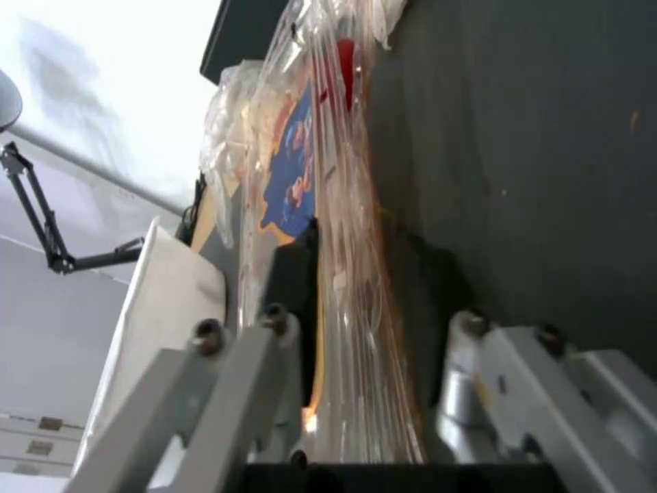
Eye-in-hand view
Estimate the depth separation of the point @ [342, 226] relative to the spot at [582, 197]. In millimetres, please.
31 millimetres
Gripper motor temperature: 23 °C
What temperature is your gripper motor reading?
My gripper motor is reading 23 °C.
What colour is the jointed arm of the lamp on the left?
The lamp's jointed arm is black.
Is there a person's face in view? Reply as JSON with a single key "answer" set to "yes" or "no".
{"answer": "no"}
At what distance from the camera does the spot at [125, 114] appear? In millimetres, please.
775 millimetres
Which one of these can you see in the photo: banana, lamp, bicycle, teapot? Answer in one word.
Lamp
